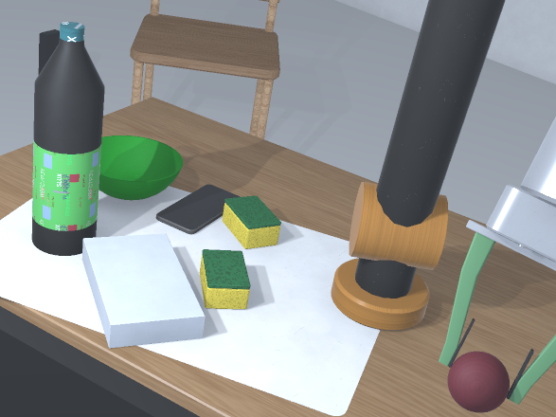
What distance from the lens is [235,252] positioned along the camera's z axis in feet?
3.75

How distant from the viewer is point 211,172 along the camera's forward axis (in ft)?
4.71

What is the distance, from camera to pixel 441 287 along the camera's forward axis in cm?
122.1

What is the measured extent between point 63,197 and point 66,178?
0.03m

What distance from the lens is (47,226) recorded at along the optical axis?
1119mm

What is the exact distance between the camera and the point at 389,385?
100.7cm

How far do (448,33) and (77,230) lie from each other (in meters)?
0.56

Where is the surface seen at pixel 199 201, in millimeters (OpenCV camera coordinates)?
(-125, -11, 1319)

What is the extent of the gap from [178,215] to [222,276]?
213 mm

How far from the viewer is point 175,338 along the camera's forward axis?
101.3cm

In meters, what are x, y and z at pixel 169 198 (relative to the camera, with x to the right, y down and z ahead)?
(-0.174, -0.016, 1.328)

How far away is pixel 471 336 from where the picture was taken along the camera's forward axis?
1123mm

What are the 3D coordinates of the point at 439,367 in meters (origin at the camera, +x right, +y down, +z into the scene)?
(0.203, 0.200, 1.053)

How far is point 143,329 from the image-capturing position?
98.8cm

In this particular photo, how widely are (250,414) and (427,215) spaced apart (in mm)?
335

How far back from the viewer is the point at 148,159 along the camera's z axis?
4.522 feet
